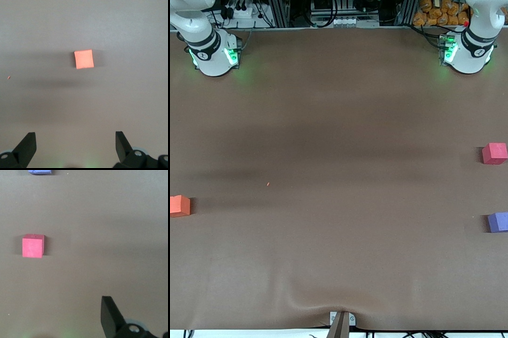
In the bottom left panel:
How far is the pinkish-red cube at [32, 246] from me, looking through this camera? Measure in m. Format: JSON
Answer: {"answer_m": 0.58}
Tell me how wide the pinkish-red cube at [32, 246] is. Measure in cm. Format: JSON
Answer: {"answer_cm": 7}
